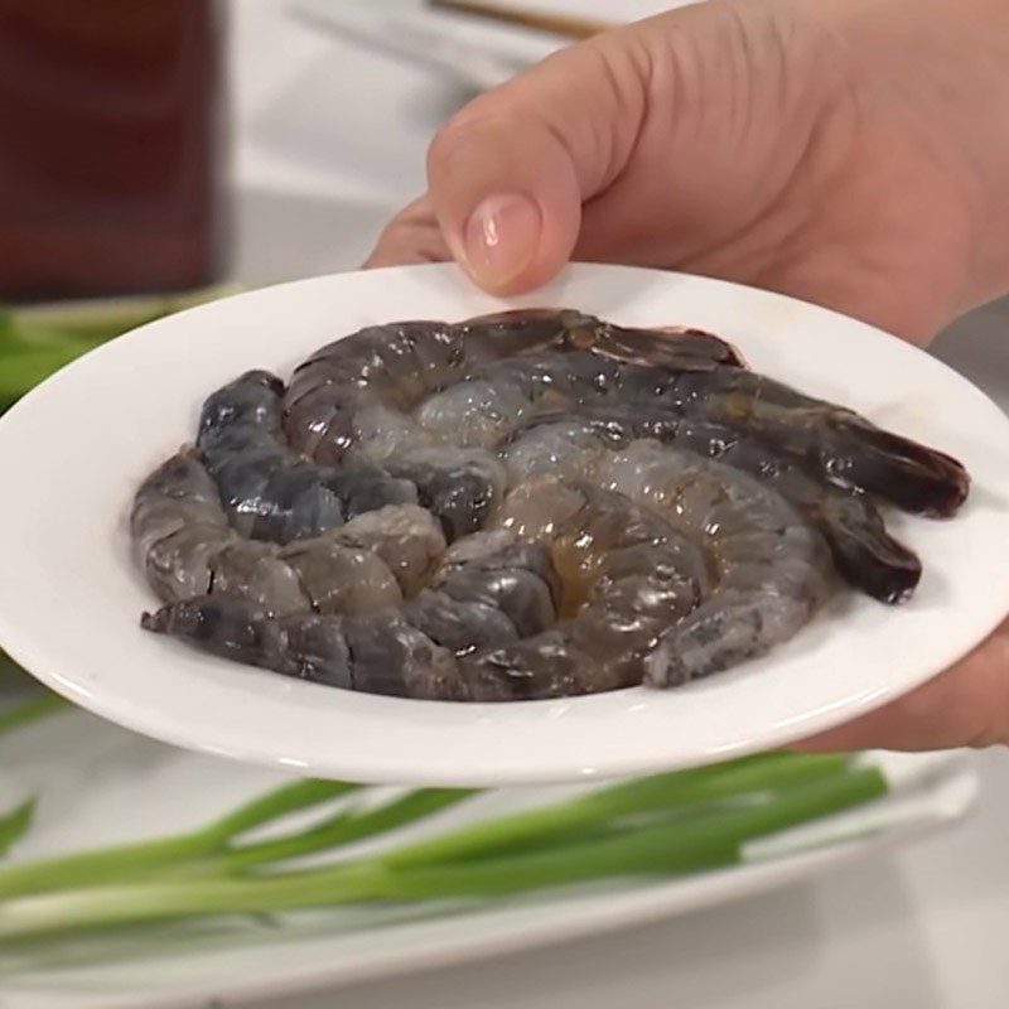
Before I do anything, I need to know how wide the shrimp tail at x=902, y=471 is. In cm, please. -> 1.1cm.
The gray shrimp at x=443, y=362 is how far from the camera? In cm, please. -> 44.2cm.
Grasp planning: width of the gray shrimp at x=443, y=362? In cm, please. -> 2.1cm.
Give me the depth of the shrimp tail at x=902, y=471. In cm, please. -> 40.8cm.
